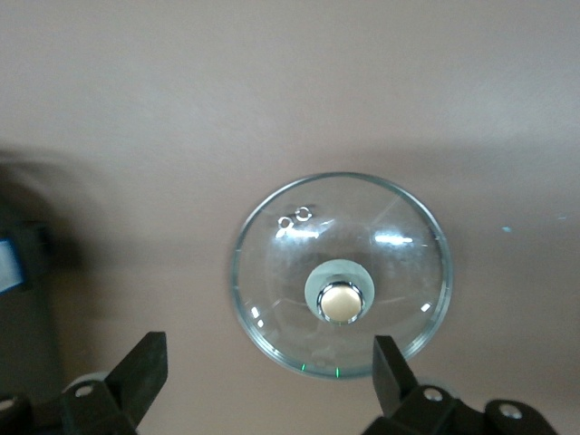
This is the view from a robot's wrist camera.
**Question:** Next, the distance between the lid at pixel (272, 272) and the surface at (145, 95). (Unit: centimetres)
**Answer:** around 23.0 cm

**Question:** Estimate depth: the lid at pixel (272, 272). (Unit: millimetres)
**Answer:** around 394 mm

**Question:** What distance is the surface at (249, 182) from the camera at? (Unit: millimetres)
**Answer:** around 374 mm

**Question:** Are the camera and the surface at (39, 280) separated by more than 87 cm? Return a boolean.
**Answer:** false

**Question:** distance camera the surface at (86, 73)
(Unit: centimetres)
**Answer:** around 35.9 cm

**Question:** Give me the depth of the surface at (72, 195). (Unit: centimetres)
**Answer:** around 38.7 cm

